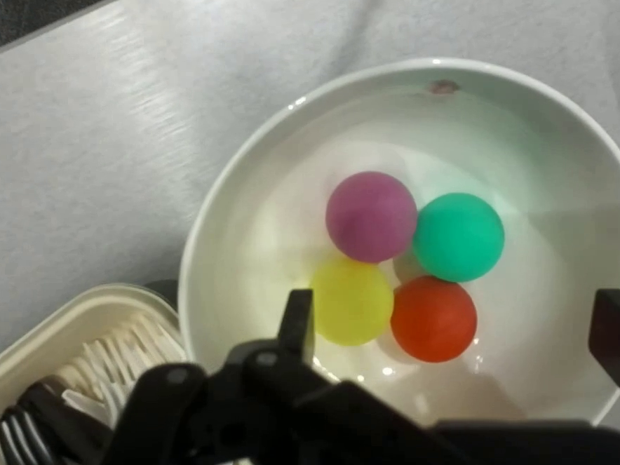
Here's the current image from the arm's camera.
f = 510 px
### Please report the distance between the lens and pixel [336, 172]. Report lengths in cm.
23.1 cm

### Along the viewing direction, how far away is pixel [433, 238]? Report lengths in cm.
21.3 cm

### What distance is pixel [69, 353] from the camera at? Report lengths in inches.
9.9 in

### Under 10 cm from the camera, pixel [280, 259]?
no

